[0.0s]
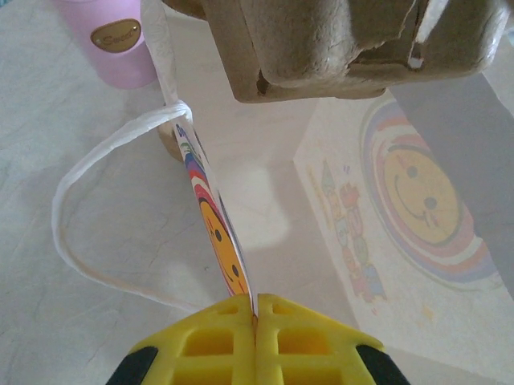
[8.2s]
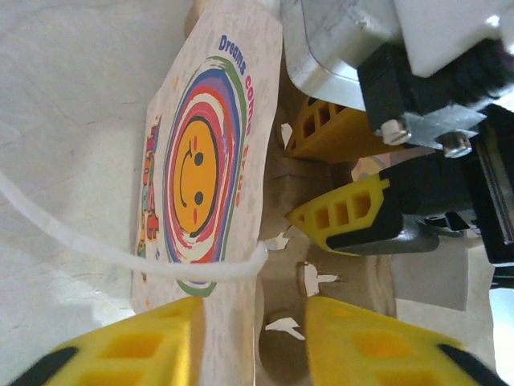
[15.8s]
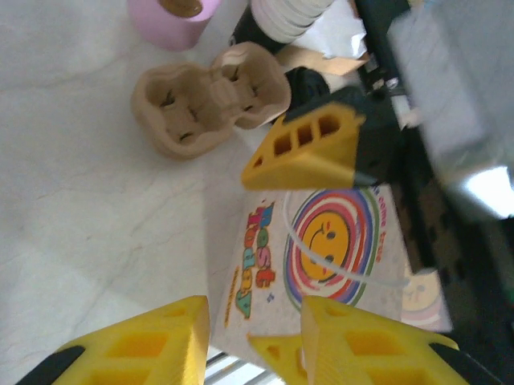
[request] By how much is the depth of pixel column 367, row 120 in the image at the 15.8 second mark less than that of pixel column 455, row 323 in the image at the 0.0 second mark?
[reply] 0.204 metres
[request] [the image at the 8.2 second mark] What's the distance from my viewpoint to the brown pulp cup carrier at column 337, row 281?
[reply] 0.179 metres
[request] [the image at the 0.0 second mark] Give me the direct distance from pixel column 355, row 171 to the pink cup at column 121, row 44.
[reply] 0.321 metres
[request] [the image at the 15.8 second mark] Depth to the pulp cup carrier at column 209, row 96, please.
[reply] 0.376 metres
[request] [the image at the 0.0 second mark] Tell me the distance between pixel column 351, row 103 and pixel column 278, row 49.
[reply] 0.382 metres
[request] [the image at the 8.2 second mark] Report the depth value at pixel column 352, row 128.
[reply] 0.142 metres
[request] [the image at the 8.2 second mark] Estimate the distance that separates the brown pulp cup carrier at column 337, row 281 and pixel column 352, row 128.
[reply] 0.088 metres
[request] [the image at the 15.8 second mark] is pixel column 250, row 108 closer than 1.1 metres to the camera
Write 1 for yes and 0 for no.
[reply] 1
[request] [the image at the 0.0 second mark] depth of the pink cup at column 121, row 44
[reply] 0.372 metres
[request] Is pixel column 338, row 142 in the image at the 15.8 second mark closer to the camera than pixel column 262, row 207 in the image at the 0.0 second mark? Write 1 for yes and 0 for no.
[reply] 1
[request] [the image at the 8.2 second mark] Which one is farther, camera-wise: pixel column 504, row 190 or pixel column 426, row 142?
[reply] Pixel column 504, row 190
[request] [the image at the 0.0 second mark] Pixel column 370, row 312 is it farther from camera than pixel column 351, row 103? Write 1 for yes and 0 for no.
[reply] 0
